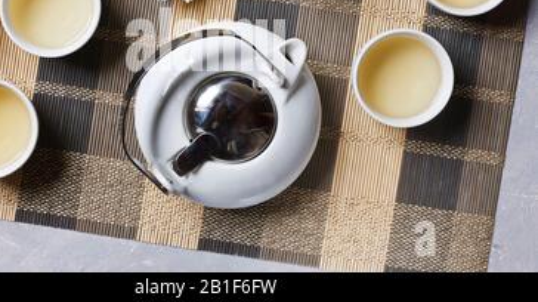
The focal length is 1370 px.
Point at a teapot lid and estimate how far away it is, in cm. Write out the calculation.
Location: (226, 120)
Endpoints: (175, 169), (263, 88)
Apparent span = sqrt((263 - 175)^2 + (169 - 88)^2) = 120 px
Real span: about 8.4 cm
Depth = focal length * real span / apparent span = 1370 * 8.4 / 120 = 95.9 cm
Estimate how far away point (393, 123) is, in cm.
99.6
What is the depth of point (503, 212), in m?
1.033
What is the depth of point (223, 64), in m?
0.961
